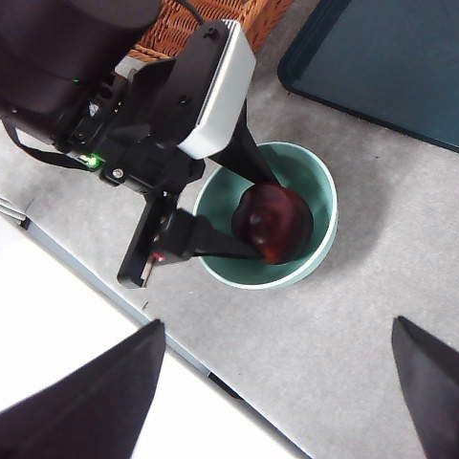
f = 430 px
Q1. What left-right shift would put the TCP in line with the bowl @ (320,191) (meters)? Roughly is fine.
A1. Approximately 0.03m right.

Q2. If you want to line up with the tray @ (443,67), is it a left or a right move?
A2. That's right.

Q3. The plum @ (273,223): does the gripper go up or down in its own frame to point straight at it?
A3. It's down in the gripper's frame.

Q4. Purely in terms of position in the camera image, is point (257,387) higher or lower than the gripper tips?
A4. In the camera image, point (257,387) appears lower than the gripper tips.

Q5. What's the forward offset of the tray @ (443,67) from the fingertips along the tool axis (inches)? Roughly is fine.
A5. The tray @ (443,67): 11in.

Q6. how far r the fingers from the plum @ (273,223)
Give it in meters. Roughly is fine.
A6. 0.20m, roughly.

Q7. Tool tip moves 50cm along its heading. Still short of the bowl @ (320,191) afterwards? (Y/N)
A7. N.

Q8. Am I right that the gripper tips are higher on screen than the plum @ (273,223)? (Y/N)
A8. N.

